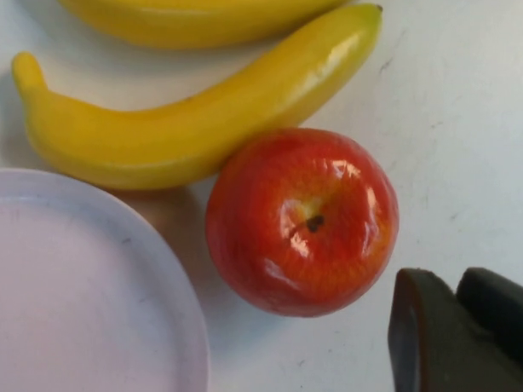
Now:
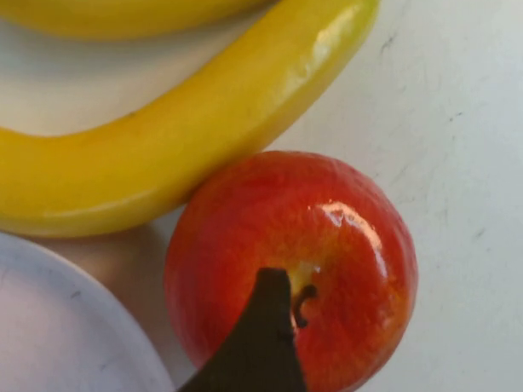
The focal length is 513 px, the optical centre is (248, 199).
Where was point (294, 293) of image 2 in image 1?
[307, 218]
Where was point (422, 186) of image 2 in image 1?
[408, 176]
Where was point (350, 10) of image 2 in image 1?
[356, 34]
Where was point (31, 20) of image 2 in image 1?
[120, 25]
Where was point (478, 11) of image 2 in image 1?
[456, 47]
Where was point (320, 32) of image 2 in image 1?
[334, 47]
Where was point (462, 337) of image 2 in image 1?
hidden
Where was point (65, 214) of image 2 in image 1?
[133, 165]
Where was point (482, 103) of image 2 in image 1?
[457, 116]
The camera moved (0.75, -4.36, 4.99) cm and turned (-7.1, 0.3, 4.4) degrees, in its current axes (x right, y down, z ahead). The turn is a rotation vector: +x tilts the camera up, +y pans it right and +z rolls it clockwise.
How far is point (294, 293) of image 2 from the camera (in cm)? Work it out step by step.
Match in image 1: (307, 218)
Lens distortion: small
Corrected for the turn = (307, 218) rotated by (7.1, -0.3, -4.4) degrees = (303, 150)
Shift in y = 150 − 293 = -143 px
Pixels from centre = 150 − 199 = -49 px
Depth = (focal length × move down − pixels from centre × move ahead) / shift = (513 × (-4.36) − (-49) × 4.99) / (-143) = (-2236.68 − (-244.51)) / (-143) = -1992.17 / (-143) = 13.9 cm
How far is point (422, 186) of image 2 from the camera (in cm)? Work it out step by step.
Match in image 1: (408, 176)
Lens distortion: small
Corrected for the turn = (408, 176) rotated by (7.1, -0.3, -4.4) degrees = (403, 99)
Shift in y = 99 − 186 = -87 px
Pixels from centre = 99 − 199 = -100 px
Depth = (focal length × move down − pixels from centre × move ahead) / shift = (513 × (-4.36) − (-100) × 4.99) / (-87) = (-2236.68 − (-499)) / (-87) = -1737.68 / (-87) = 20.0 cm
